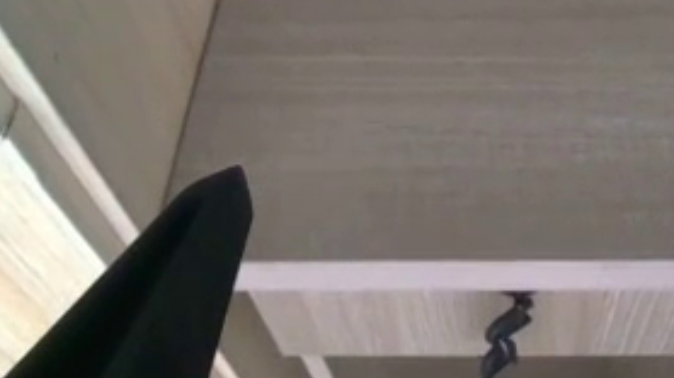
What's the camera depth reading for the spot at (277, 275)? Answer in cm.
=> 38.7 centimeters
Measure the straight-line distance from the spot at (367, 187) to the spot at (6, 165). Answer in cm.
=> 15.7 centimeters
Can you tell how far the spot at (6, 165) is from the camera? Answer in cm.
=> 31.6 centimeters
Estimate how far the spot at (229, 27) lies from the spot at (18, 308) in the physical scene. Answer in cm.
=> 18.6 centimeters
